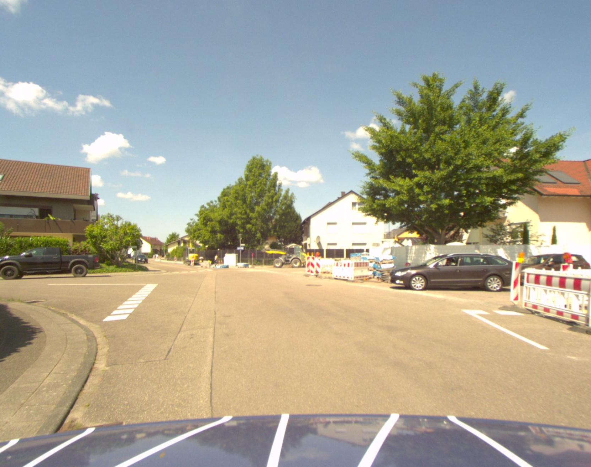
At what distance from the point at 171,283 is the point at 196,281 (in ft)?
4.77

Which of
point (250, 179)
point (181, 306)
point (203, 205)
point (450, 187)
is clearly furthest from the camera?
point (203, 205)

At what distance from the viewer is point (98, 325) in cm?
769

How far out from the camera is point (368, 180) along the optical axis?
17.3 meters

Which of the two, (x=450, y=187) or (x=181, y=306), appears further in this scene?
(x=450, y=187)

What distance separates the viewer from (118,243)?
2580 centimetres

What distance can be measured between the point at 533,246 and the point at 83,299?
21928 mm

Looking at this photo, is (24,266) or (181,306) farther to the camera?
(24,266)

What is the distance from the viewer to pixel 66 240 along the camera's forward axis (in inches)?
947

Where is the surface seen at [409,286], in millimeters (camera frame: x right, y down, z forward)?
(4484, 2099, 12811)

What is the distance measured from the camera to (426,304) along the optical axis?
10.3m

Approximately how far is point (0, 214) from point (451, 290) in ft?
115

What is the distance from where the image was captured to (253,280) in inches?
674

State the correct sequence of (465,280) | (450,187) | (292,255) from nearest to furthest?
1. (465,280)
2. (450,187)
3. (292,255)

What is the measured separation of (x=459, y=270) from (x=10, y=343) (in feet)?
44.1

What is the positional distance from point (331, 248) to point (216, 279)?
88.5 ft

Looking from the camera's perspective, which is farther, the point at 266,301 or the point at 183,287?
the point at 183,287

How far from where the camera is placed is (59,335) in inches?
257

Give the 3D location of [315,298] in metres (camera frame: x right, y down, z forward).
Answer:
(0.66, 2.24, 11.04)

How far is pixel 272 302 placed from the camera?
1008 cm

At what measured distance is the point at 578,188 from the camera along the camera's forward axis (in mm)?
21746

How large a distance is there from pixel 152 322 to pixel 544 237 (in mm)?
23635

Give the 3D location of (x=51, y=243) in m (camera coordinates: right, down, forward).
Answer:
(-18.08, 0.80, 23.35)
